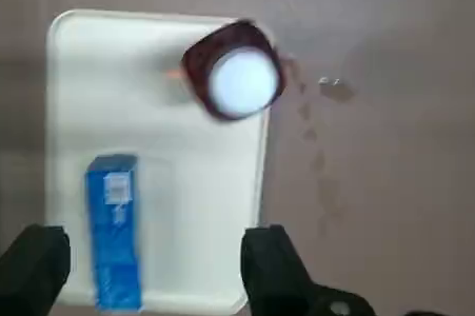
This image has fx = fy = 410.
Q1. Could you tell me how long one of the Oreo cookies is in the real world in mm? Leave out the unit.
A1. 187

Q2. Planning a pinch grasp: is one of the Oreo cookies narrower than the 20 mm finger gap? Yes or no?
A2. No.

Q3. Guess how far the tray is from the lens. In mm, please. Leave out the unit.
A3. 496

